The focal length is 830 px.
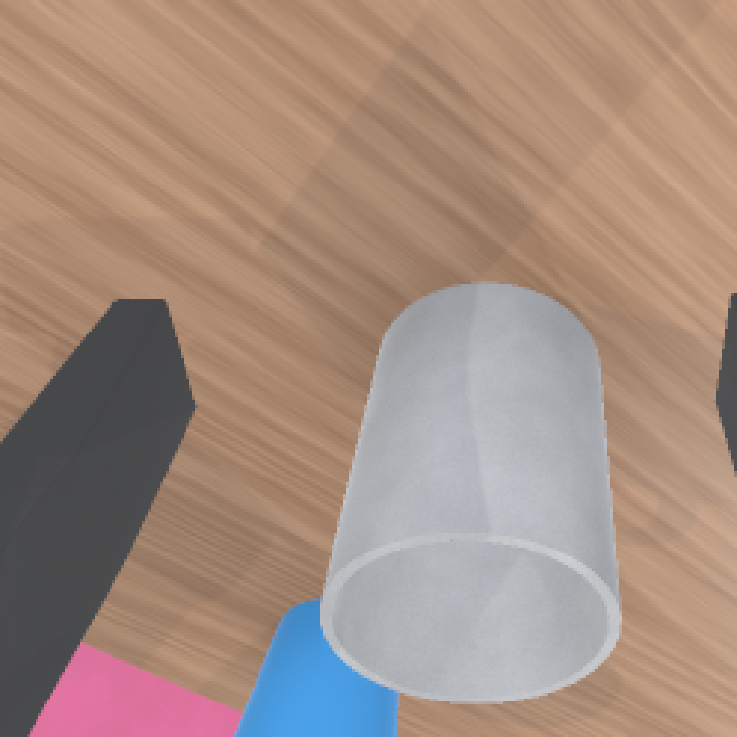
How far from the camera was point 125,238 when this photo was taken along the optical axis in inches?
10.72

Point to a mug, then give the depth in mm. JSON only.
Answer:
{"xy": [478, 469], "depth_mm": 211}

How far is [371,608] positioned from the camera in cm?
25.5

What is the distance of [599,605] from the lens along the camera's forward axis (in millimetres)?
233

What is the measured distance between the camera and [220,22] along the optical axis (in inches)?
8.50

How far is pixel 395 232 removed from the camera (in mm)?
254

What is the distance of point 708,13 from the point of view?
18.9cm

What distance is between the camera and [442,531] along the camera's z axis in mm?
201
